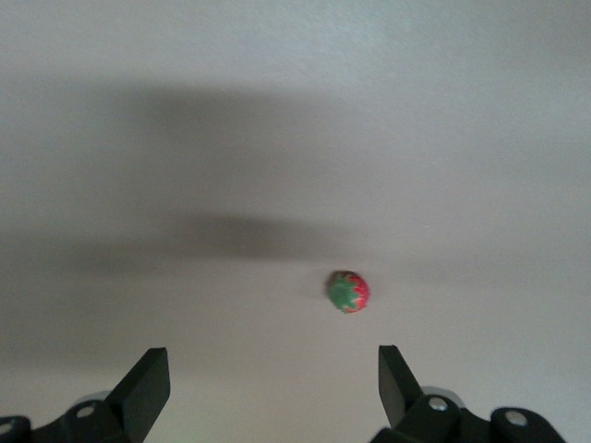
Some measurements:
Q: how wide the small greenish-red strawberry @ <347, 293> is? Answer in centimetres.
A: ~3.9 centimetres.
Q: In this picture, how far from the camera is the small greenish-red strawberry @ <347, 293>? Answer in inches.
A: ~11.1 inches.
